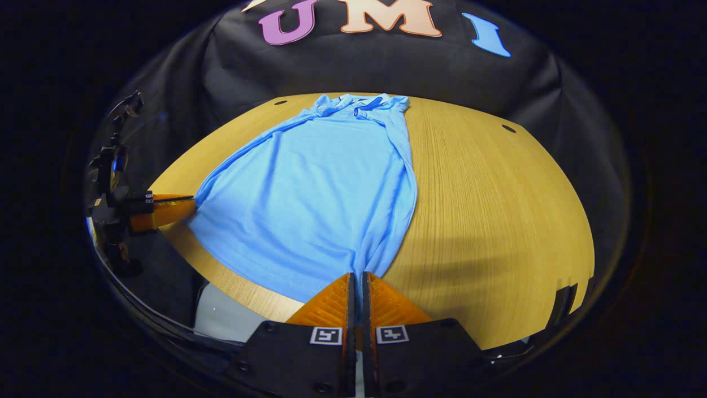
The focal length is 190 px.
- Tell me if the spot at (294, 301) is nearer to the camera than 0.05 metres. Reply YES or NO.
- NO
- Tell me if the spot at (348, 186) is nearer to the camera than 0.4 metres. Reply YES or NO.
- YES
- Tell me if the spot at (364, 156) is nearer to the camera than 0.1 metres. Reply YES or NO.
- NO
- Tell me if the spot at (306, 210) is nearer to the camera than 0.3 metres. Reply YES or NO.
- YES
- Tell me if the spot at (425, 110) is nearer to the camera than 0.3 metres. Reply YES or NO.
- NO
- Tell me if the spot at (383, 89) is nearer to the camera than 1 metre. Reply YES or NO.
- YES
